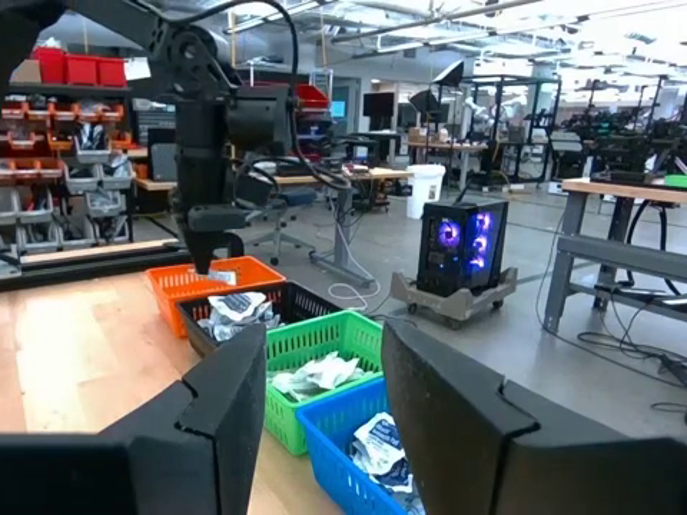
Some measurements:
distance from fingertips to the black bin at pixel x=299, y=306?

0.449 metres

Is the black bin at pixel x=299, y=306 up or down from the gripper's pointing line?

down

